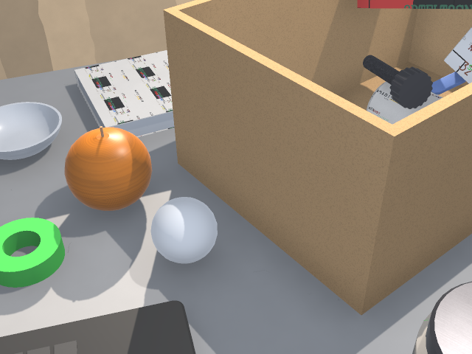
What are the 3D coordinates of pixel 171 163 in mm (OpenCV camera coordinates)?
(-69, -15, 622)

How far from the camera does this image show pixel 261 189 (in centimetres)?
50.5

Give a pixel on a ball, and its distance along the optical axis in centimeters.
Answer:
(184, 230), 47.0 centimeters

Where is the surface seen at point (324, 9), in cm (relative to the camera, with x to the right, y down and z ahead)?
(9.6, -18.3, 63.5)

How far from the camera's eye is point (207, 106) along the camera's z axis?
20.56 inches

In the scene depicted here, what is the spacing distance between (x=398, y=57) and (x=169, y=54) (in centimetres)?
36.5

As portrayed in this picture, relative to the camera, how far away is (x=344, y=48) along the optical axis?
2.263 ft

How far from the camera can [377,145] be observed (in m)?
0.369

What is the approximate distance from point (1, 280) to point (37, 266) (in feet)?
0.108

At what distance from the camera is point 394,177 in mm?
381

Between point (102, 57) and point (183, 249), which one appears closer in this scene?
point (183, 249)

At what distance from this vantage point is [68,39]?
95.3cm

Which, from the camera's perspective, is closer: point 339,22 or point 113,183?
point 113,183

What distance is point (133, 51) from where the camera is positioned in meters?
1.005

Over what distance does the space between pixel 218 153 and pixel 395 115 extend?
0.635ft

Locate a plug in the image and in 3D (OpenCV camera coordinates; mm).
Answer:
(447, 83), at (224, -99, 617)

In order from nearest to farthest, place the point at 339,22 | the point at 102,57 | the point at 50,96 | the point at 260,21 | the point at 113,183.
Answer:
the point at 113,183, the point at 260,21, the point at 339,22, the point at 50,96, the point at 102,57

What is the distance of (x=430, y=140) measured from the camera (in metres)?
0.388
